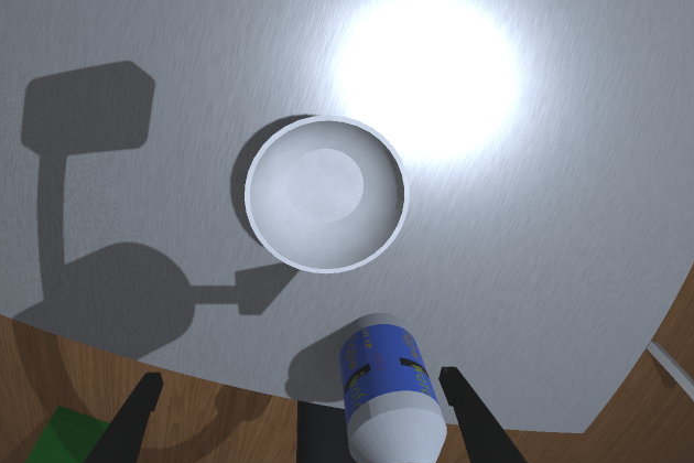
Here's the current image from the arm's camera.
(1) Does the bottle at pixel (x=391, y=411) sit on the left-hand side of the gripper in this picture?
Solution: nope
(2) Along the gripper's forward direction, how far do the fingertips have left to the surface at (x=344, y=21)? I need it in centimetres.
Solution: Still 14.7 cm.
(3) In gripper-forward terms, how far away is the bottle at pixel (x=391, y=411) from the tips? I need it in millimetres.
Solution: I'd say 43 mm.
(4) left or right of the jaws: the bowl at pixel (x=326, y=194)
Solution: I'd say right.
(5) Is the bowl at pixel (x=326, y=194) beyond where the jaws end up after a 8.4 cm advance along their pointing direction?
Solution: yep
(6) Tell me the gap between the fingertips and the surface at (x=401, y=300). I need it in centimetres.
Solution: Around 17.0 cm to the surface at (x=401, y=300).
